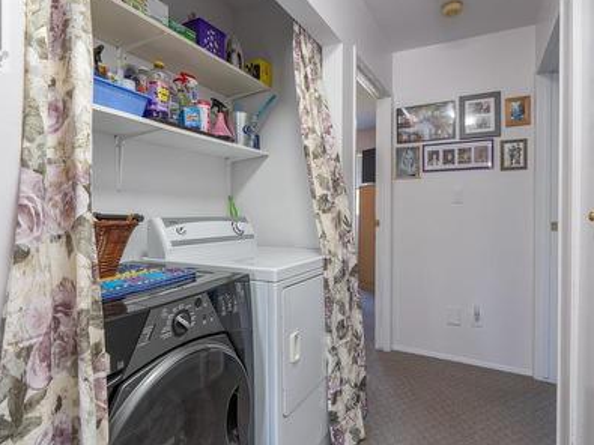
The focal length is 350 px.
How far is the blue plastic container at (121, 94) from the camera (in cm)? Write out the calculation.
Edge pixels: (93, 88), (147, 106)
Physical size: about 19.4 cm
Size in pixels = sqrt((147 - 93)^2 + (106 - 88)^2) = 57 px
Distance from the camera = focal length * physical size / size in pixels = 350 * 19.4 / 57 = 119.1 cm
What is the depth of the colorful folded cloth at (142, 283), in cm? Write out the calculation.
Edge pixels: (100, 295), (195, 271)
Physical size: about 29.1 cm
Size in pixels = sqrt((195 - 100)^2 + (295 - 271)^2) = 98 px
Distance from the camera = focal length * physical size / size in pixels = 350 * 29.1 / 98 = 103.9 cm
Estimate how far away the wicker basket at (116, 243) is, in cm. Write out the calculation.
Edge pixels: (105, 213), (105, 277)
Physical size: about 20.4 cm
Size in pixels = 277 - 213 = 64 px
Distance from the camera = focal length * physical size / size in pixels = 350 * 20.4 / 64 = 111.6 cm
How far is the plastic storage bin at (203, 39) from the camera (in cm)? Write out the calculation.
Edge pixels: (183, 23), (226, 51)
Physical size: about 24.3 cm
Size in pixels = sqrt((226 - 183)^2 + (51 - 23)^2) = 51 px
Distance from the camera = focal length * physical size / size in pixels = 350 * 24.3 / 51 = 166.8 cm
